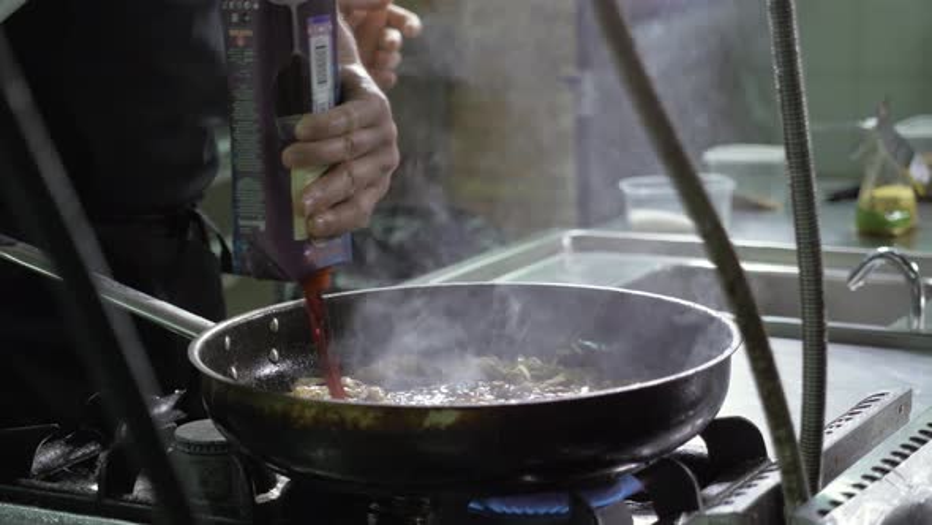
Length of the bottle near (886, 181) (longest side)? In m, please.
Approx. 0.177 m

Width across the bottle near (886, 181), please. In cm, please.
Approx. 7.6 cm

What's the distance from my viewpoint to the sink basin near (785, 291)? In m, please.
Approx. 2.284 m

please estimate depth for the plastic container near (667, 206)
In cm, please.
Approx. 257.5 cm

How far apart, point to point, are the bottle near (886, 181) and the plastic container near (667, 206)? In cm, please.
Approx. 29.8 cm

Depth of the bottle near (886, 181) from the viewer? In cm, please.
Approx. 249.5 cm

